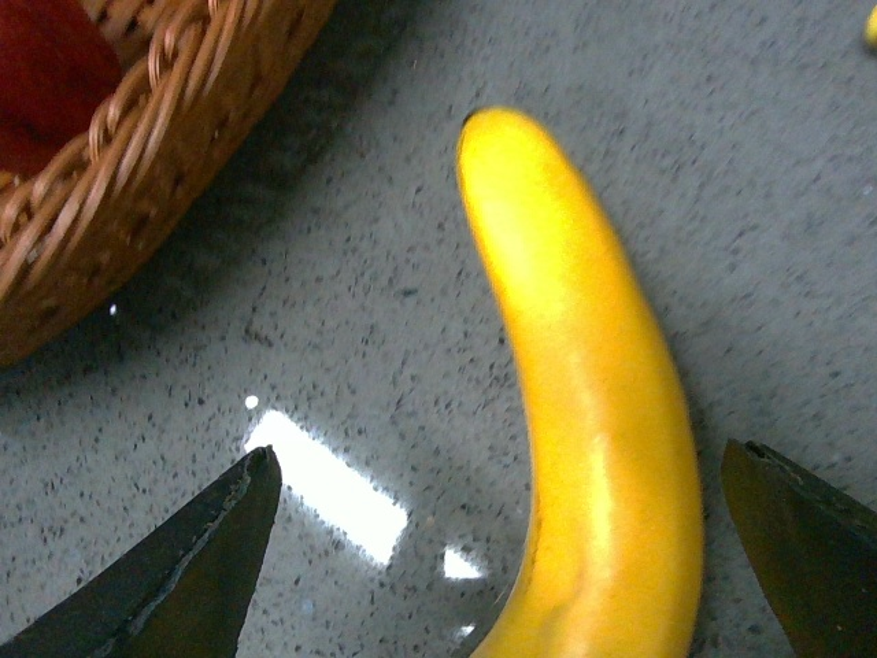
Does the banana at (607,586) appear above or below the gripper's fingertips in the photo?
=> Below
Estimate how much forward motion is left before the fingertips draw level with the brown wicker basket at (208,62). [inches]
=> 3
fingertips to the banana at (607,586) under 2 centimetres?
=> No
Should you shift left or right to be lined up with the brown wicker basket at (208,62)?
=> left
